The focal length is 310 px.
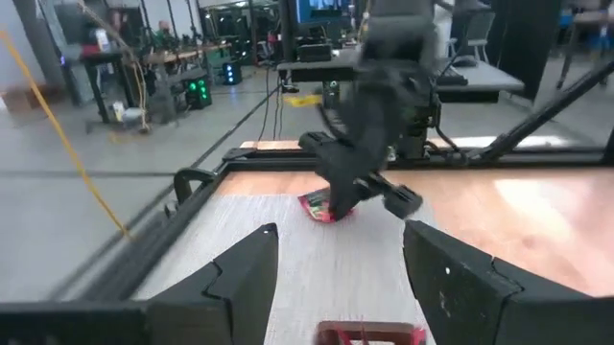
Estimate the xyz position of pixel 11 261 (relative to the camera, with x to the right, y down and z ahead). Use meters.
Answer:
(-1.676, 0.480, 1.727)

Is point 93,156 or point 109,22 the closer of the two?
point 93,156

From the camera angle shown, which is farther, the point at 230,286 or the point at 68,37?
the point at 68,37

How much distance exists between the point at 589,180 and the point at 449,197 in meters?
0.249

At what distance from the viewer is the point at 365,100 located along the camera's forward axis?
0.293 m

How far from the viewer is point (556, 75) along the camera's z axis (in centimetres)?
388.3

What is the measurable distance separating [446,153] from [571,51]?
4699 millimetres

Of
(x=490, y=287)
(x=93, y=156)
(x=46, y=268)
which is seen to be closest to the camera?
(x=490, y=287)

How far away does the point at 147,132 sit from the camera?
380.3 centimetres

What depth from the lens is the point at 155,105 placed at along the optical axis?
4066mm

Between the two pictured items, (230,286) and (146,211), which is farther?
(146,211)

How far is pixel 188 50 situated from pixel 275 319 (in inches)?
200.85

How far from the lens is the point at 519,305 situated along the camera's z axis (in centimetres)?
5.4

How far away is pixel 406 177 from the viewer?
56.4 centimetres

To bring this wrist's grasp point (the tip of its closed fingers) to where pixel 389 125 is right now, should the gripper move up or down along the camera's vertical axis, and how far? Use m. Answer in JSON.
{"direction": "up", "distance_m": 0.066}

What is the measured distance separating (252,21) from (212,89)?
4.415 feet

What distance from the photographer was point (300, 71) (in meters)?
1.084

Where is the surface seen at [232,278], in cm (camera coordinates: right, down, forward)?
(-1.6, 2.2, 6.6)

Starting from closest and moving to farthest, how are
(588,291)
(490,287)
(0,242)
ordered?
(490,287) → (588,291) → (0,242)

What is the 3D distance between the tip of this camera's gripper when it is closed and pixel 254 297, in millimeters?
42

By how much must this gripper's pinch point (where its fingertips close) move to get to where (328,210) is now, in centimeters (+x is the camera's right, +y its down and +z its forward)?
(1.8, 3.3, 35.9)

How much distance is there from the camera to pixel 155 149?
3.259 meters

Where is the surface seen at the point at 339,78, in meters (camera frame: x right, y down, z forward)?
(0.101, -0.333, 1.057)

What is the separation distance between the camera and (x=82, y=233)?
194.0cm

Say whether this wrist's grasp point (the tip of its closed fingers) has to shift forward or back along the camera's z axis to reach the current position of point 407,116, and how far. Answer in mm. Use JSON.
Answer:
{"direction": "forward", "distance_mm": 175}

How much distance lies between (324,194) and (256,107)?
4228 millimetres

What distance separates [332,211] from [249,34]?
542.8 cm
